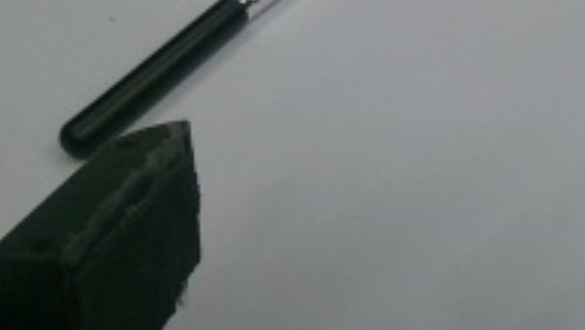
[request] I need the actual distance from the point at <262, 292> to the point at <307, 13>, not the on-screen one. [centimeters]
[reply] About 10.9 centimeters
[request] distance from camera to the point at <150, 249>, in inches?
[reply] About 3.3 inches
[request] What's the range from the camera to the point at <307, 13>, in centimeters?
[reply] About 23.9 centimeters
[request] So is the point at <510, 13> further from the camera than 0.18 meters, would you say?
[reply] Yep
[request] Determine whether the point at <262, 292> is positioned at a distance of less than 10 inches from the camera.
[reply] Yep
